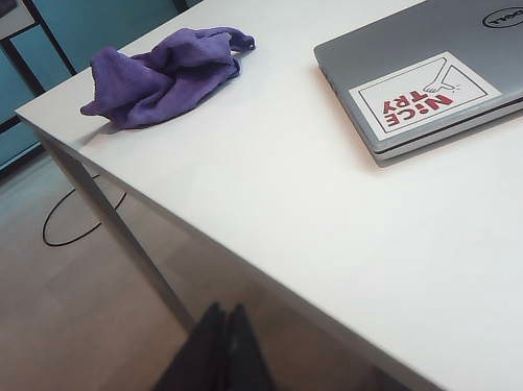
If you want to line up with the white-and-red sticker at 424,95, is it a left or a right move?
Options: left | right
right
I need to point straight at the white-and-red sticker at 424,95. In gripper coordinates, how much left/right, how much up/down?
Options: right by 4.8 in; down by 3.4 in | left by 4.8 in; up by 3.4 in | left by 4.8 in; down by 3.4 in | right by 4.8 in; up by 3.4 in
right by 4.8 in; down by 3.4 in
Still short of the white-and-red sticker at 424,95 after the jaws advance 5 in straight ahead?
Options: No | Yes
Yes
